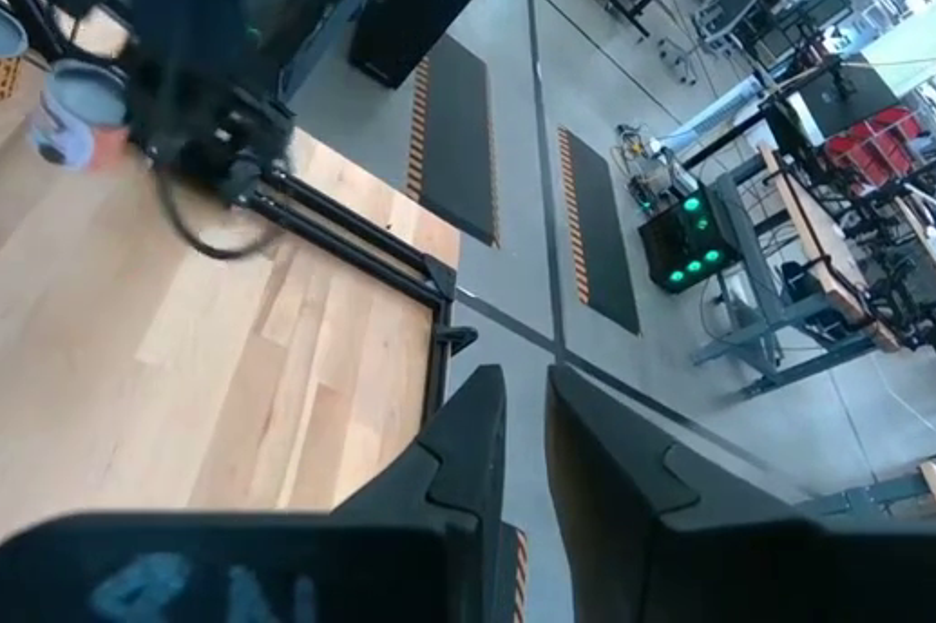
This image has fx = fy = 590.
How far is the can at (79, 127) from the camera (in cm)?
46.5
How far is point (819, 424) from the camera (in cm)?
417.2
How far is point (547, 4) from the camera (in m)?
5.08
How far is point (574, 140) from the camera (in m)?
3.94
